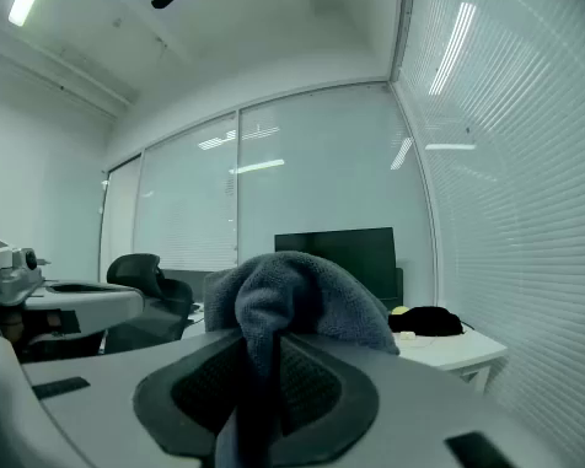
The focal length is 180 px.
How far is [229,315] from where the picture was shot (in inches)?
3.88

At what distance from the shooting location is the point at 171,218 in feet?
4.834

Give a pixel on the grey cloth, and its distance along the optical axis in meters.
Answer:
[295,292], 0.095 meters

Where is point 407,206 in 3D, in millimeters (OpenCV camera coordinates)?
(719, -164, 1091)

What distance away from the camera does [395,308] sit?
3.013 ft

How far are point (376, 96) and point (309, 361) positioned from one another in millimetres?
1697

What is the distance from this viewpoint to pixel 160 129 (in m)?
1.648

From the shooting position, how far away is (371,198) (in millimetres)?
1145

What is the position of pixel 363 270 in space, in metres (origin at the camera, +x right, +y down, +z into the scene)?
(0.360, 0.184, 0.925)

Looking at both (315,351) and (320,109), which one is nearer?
(315,351)

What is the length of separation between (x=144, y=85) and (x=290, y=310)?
367.1 centimetres

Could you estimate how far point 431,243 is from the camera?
1.032m

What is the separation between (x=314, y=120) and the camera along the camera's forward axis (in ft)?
4.192

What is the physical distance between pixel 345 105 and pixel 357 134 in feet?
0.918

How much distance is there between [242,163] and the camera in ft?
4.482

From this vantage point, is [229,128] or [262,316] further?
[229,128]

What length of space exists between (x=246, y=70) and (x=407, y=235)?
2017 millimetres

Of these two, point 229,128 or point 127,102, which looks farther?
point 127,102
